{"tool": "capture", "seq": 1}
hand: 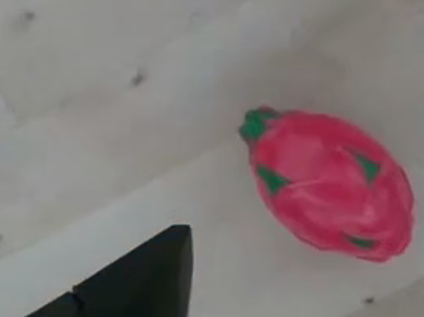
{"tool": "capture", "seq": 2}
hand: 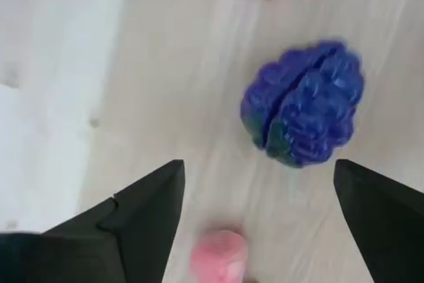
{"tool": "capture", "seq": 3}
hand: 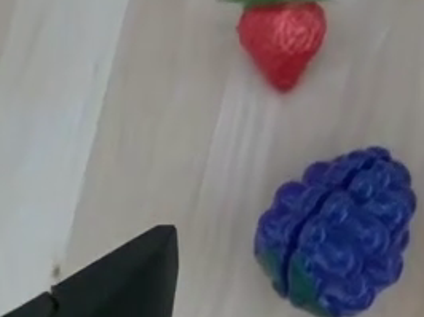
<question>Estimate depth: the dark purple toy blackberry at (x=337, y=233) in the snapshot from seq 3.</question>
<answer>16.0 cm or so.</answer>
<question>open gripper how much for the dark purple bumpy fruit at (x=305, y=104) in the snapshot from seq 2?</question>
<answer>That'd be about 5.8 cm.</answer>
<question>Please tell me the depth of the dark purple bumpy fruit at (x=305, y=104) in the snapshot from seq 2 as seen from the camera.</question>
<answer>Roughly 11.5 cm from the viewpoint.</answer>
